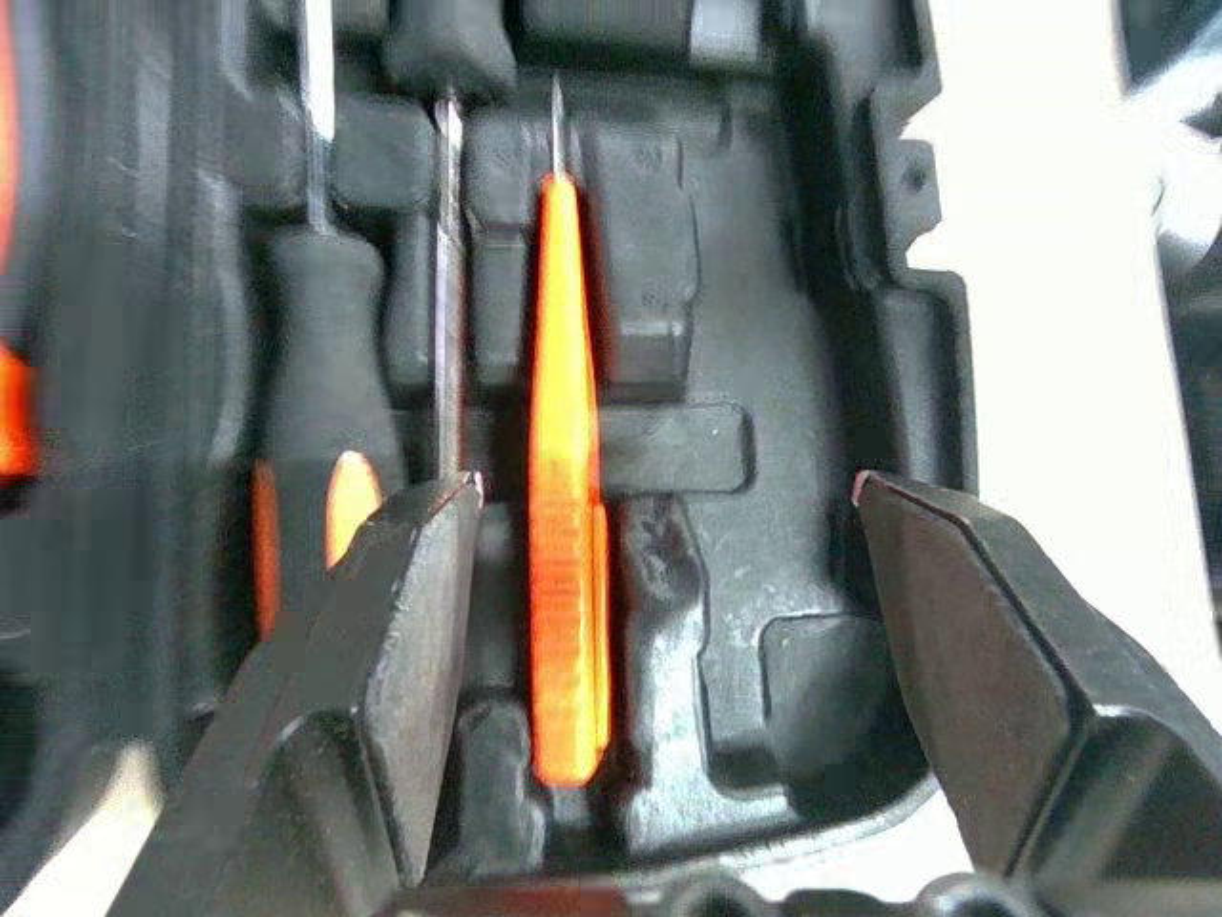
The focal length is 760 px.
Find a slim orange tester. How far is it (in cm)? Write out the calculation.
Pixel: (568, 480)
Edges: (562, 167), (572, 787)
Size in pixels = sqrt((572 - 562)^2 + (787 - 167)^2) = 620 px
Physical size ≈ 10.7 cm
Distance from the camera = focal length * physical size / size in pixels = 760 * 10.7 / 620 = 13.1 cm
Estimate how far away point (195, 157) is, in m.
0.122
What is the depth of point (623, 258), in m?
0.138
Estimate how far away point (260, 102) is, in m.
0.128
